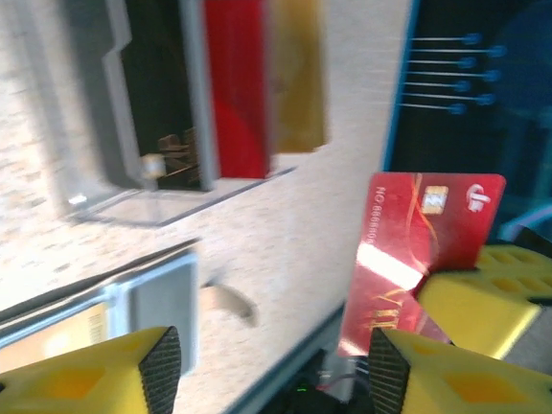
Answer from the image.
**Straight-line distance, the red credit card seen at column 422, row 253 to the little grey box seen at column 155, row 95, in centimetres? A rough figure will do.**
roughly 13 centimetres

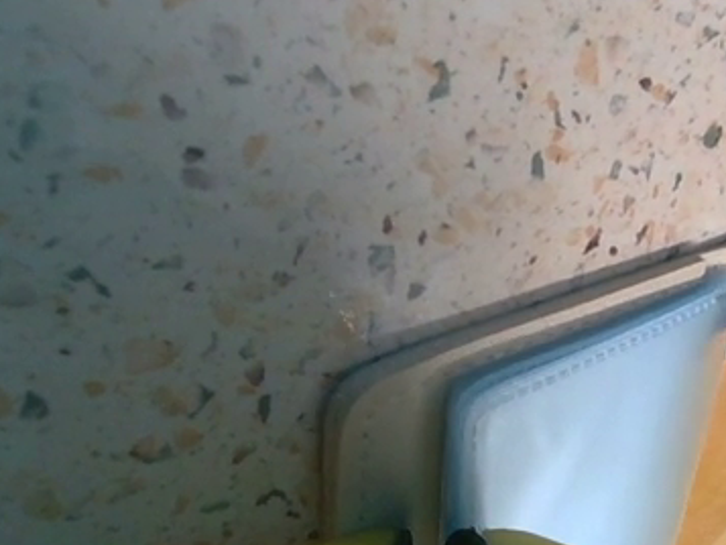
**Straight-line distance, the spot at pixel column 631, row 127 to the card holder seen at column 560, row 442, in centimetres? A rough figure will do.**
roughly 4 centimetres

